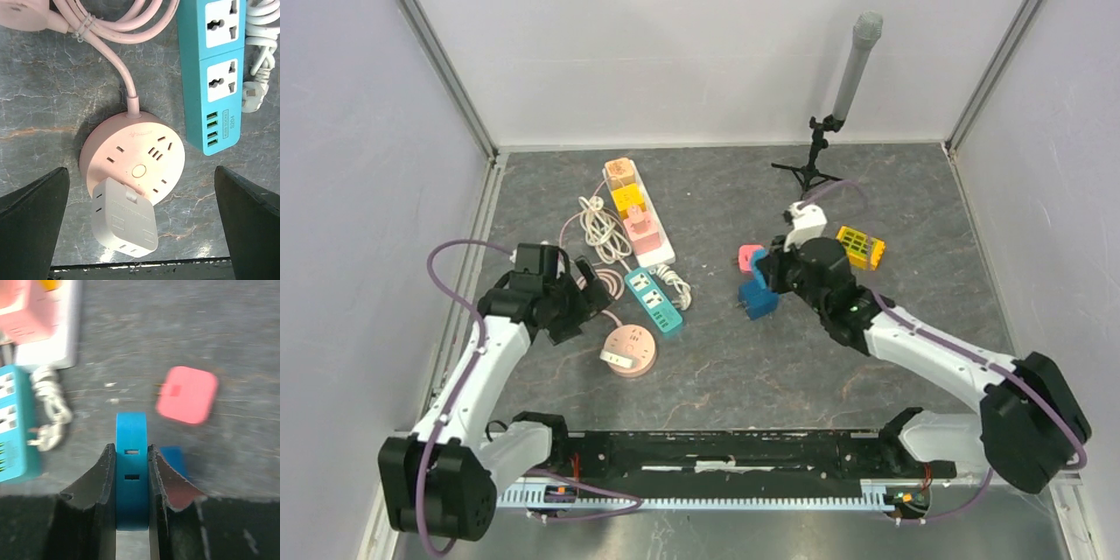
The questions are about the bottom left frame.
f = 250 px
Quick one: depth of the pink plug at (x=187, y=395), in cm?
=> Close to 28.9 cm.
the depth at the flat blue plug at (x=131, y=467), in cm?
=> Looks like 12.5 cm.
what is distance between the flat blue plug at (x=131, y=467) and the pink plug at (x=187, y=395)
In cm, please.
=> I get 18.2 cm.
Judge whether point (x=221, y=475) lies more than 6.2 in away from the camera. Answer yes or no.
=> Yes
